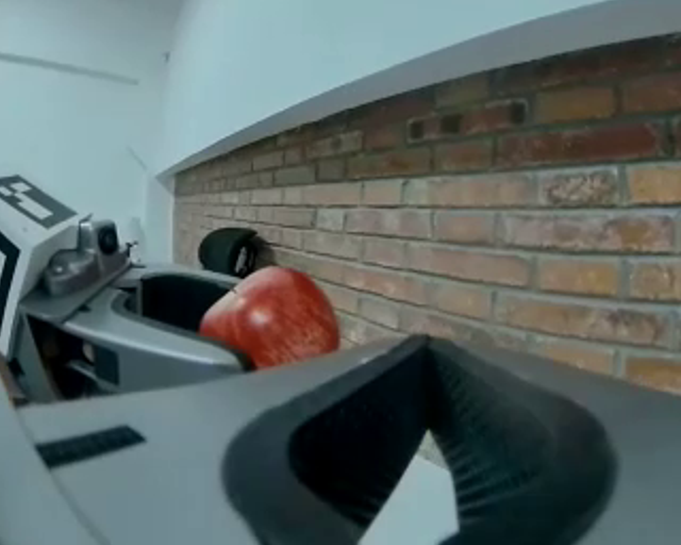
Depth of pixel (399,105) from the viewer? In cm, please. No need to be exact. 53
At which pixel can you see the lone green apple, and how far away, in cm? lone green apple not visible
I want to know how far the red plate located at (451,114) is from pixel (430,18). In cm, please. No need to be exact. not in this picture
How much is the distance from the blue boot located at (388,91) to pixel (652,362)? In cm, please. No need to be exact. not visible
Point to the apple. (271,316)
Between pixel (522,316) and pixel (292,305), how far is it? In cm, please. No need to be exact. 36
